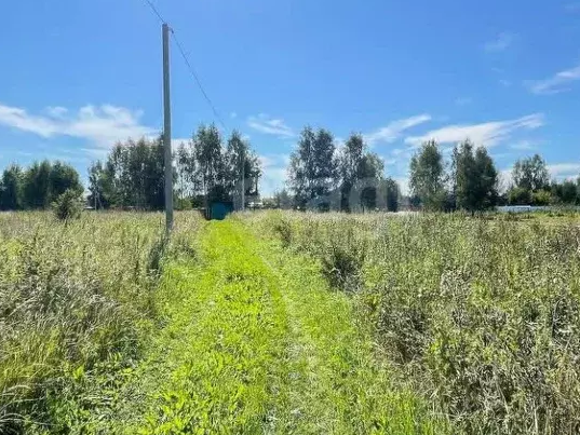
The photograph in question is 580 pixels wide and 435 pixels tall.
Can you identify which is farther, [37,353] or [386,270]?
[386,270]

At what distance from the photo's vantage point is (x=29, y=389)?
4.32 meters

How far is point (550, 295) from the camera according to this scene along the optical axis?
14.5 feet

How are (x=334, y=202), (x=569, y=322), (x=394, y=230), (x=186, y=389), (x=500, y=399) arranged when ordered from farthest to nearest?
(x=334, y=202) → (x=394, y=230) → (x=186, y=389) → (x=569, y=322) → (x=500, y=399)

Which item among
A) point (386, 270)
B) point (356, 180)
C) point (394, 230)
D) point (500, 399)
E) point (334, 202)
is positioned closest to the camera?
point (500, 399)

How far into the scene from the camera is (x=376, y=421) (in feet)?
12.5

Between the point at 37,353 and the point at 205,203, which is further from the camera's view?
the point at 205,203

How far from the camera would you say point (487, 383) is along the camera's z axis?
3405 mm

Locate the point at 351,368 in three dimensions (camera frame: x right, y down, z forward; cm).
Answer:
(78, 184, 521)

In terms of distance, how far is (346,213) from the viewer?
22484 millimetres

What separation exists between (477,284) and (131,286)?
5.79 meters

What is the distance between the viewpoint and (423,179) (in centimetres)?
5644

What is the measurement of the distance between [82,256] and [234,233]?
16642 millimetres

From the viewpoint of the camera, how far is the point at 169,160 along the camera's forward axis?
16576 millimetres

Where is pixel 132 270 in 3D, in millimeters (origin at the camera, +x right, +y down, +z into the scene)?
(-3059, 1040, 8753)

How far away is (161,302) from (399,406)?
5.30 m

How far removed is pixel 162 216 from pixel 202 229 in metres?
2.84

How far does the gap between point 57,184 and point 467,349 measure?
3228 inches

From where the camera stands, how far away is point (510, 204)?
62.7 meters

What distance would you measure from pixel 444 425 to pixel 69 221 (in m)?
15.0

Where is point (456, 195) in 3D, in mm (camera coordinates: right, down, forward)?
(21947, -2792, 53830)

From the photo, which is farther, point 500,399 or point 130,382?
point 130,382

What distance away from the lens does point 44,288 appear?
6113 millimetres
